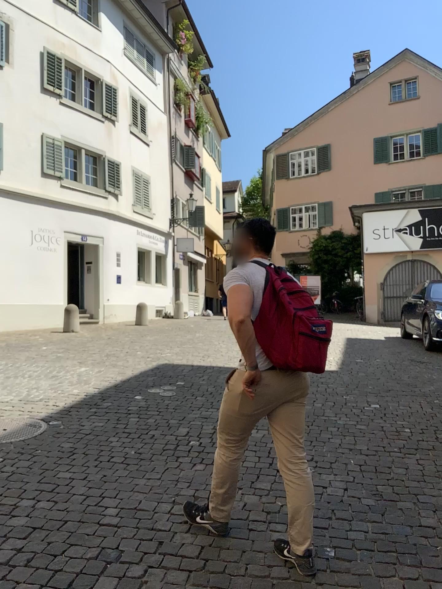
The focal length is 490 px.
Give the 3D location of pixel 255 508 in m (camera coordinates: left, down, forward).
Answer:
(-0.20, 1.31, 2.98)

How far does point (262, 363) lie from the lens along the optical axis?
2.34m

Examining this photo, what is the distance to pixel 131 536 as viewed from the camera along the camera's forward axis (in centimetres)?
267

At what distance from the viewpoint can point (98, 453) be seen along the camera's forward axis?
3.85 m

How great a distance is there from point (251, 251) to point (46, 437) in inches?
110

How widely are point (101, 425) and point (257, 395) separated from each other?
2580 mm

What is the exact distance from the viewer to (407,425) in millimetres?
4488

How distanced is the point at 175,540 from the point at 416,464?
195 centimetres

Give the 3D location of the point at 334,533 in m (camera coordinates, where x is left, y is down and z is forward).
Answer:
(-0.61, 1.32, 2.68)

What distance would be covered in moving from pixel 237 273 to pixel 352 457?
212cm

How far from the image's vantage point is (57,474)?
348 centimetres

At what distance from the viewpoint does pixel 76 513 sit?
2924mm

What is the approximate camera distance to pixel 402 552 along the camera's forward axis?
8.21 feet

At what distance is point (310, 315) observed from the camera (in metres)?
2.36

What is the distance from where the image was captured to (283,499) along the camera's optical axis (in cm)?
314

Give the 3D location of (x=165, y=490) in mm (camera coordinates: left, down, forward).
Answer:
(369, 1295, 3223)
